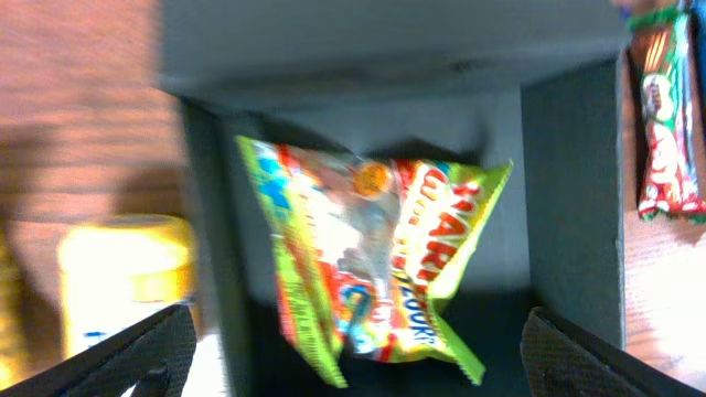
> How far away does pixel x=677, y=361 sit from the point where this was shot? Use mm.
281 mm
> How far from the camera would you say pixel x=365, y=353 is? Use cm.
20.8 cm
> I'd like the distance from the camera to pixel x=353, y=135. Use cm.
22.3 cm
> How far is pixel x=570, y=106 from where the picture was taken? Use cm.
19.1 cm
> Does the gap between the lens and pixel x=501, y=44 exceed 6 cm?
yes
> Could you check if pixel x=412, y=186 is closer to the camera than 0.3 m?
yes
